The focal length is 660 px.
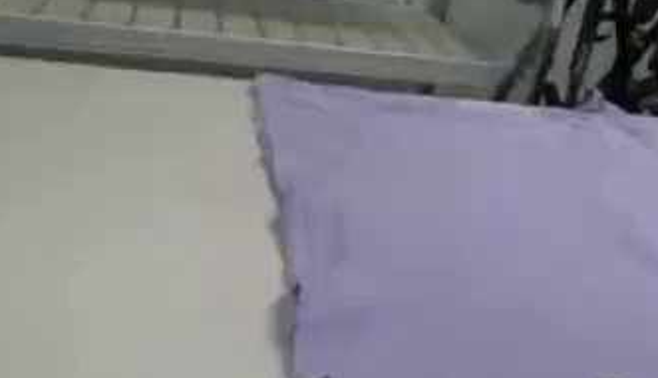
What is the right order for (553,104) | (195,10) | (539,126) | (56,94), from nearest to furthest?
(56,94)
(539,126)
(195,10)
(553,104)

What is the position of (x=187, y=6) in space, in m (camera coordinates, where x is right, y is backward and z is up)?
(-0.214, -1.088, 0.281)

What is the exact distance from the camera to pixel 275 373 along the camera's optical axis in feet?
0.88

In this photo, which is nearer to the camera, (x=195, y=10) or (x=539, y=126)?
(x=539, y=126)

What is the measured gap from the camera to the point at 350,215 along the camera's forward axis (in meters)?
0.40

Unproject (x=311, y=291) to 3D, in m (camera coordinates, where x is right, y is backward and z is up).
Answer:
(-0.008, -0.323, -0.050)

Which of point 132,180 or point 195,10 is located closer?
point 132,180

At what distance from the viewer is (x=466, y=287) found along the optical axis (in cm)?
34.2

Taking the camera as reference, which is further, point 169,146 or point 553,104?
point 553,104

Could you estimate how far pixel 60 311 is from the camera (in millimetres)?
293

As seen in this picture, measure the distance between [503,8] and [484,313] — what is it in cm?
116.9

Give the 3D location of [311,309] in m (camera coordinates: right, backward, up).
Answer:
(-0.008, -0.310, -0.057)

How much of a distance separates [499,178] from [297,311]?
231mm

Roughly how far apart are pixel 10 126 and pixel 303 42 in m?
0.61

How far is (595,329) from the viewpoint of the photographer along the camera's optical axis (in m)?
0.32

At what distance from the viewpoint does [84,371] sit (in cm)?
26.2

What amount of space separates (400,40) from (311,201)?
752mm

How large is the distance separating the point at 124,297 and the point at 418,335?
133mm

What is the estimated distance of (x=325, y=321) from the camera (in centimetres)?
30.3

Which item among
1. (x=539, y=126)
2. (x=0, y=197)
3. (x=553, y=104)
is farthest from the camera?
(x=553, y=104)

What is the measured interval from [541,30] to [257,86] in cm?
55.6

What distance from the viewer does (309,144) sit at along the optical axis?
48.5cm

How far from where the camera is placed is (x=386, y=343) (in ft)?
0.96
